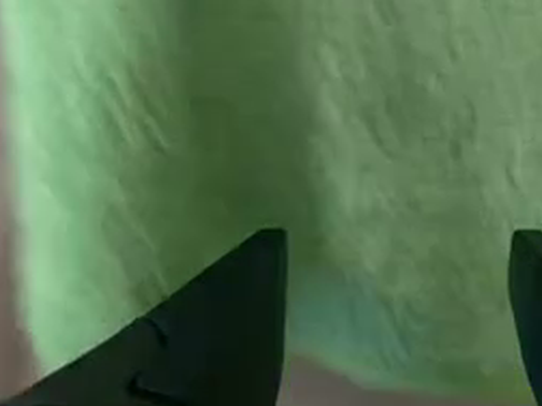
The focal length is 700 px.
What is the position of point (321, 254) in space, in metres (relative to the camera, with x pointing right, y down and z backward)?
(0.009, 0.009, -0.121)

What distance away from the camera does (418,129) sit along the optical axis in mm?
119

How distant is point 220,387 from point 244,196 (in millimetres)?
56

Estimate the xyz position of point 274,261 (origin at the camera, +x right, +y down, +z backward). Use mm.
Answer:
(1, 8, -94)

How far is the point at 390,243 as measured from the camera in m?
0.119

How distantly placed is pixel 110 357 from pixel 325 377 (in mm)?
60

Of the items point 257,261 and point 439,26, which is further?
point 439,26

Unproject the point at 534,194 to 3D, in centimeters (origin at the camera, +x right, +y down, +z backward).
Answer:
(4.6, -0.1, -11.7)

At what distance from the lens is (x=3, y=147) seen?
128 mm

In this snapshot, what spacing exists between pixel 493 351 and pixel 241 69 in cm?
6.5

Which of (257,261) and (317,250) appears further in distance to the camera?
(317,250)

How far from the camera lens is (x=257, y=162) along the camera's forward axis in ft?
0.402

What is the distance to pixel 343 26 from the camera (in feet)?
0.394

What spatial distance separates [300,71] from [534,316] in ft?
0.186

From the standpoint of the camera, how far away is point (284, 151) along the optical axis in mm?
122

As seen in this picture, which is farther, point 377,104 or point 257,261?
point 377,104

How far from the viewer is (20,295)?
127 mm

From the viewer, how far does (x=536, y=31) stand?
0.116 m

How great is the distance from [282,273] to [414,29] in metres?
0.052

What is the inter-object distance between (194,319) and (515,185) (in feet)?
0.220

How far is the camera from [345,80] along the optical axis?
0.395 feet
